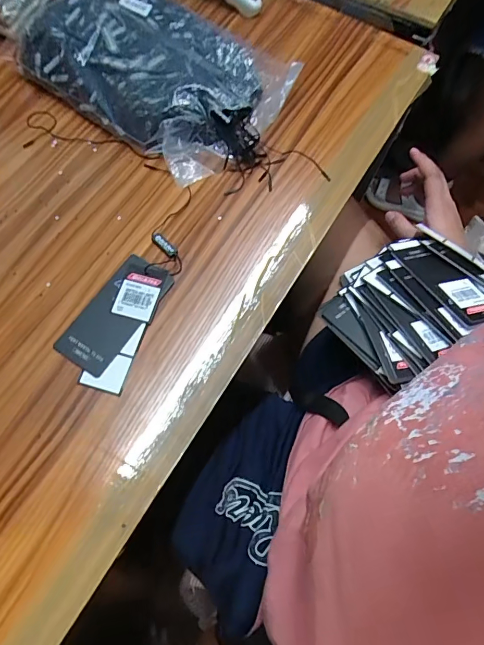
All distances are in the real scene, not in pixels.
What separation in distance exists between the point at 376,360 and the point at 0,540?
1.096ft

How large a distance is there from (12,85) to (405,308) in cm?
48.3

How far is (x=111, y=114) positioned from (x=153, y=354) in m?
0.25

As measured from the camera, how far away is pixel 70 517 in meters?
0.29

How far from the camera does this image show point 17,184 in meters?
0.39

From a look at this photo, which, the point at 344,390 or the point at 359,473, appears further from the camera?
the point at 344,390

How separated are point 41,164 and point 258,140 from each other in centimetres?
22.2

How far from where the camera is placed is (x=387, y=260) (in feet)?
1.37

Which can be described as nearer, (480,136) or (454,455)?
(454,455)

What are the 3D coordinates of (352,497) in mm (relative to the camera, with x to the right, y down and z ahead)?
(54, 86, 205)

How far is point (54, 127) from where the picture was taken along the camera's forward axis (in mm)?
423

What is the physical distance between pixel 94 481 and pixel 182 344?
0.12 m

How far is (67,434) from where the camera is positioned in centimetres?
31.6

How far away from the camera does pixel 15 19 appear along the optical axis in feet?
1.46

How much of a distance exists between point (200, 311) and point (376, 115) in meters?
0.31

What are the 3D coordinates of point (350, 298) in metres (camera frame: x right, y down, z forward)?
(0.110, -0.025, 0.419)

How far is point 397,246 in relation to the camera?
0.43 m

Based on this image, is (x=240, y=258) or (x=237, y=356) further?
(x=240, y=258)

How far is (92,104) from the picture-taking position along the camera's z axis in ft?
1.36

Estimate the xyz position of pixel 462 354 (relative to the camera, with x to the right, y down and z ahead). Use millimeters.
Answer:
(146, 21, 276)

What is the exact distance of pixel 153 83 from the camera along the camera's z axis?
397 millimetres

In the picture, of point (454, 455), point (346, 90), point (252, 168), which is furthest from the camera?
point (346, 90)

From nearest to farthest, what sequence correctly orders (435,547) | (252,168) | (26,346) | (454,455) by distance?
(435,547)
(454,455)
(26,346)
(252,168)
